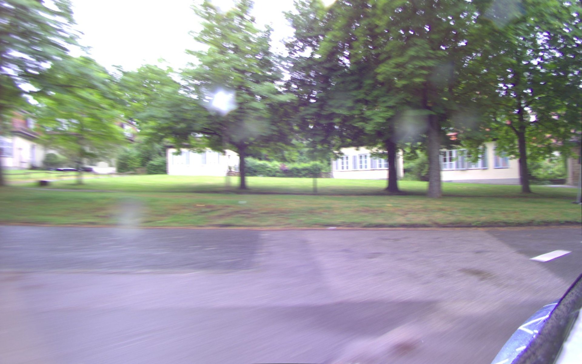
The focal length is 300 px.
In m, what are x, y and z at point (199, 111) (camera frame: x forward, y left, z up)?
(12.93, 3.74, 2.78)

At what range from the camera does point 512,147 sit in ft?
70.5

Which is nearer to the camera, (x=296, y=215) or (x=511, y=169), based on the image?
(x=296, y=215)

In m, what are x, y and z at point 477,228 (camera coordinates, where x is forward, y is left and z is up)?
(9.94, -6.29, -1.58)

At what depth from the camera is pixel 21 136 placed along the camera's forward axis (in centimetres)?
3682

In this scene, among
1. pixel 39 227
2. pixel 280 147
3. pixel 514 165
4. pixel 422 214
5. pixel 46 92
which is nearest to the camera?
pixel 39 227

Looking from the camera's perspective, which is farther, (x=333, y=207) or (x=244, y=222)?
(x=333, y=207)

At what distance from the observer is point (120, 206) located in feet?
35.2

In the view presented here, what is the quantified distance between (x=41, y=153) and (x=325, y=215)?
4870cm

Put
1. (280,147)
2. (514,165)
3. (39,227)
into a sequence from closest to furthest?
(39,227) < (280,147) < (514,165)

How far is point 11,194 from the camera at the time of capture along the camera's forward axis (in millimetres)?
11043

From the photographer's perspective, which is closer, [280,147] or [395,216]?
[395,216]

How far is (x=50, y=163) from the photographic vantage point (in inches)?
1351

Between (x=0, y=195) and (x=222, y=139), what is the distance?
11.1 m

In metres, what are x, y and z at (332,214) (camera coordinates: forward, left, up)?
(10.47, -1.57, -1.21)

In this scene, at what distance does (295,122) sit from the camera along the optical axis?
67.0 ft

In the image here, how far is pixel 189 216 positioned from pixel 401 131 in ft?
44.0

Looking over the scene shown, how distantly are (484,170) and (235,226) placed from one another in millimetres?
26887

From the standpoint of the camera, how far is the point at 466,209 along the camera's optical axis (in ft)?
35.9

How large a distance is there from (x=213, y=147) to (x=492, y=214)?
625 inches

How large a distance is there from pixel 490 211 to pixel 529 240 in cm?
345

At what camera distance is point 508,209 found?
11023 mm

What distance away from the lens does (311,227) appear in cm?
985
